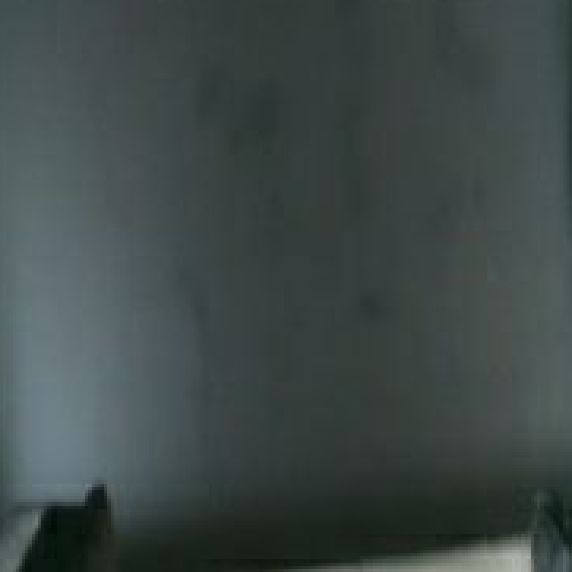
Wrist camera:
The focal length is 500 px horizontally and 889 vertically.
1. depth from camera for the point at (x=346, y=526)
The point at (x=346, y=526) lies at roughly 20.2 cm from the camera.
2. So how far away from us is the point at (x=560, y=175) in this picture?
The camera depth at the point at (x=560, y=175) is 17.5 cm.
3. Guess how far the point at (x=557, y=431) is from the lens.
The estimated depth of the point at (x=557, y=431) from the camera is 19.7 cm.
